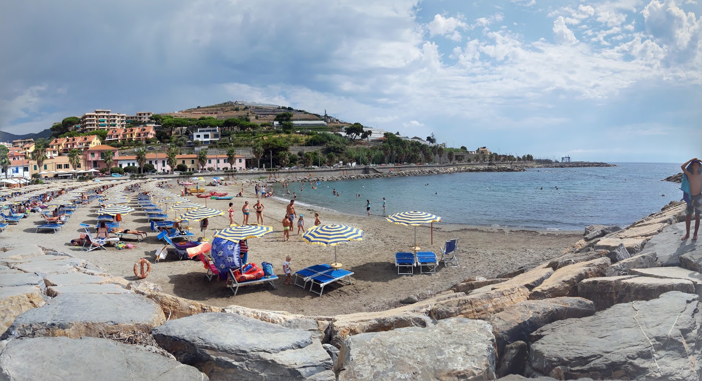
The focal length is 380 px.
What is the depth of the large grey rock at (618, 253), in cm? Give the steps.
Edge pixels: (607, 256), (624, 246)
Actual size ≈ 31.8 cm
Apparent size = √((624 - 607)² + (256 - 246)²) = 20 px
Depth = focal length × actual size / apparent size = 380 × 31.8 / 20 = 604.2 cm
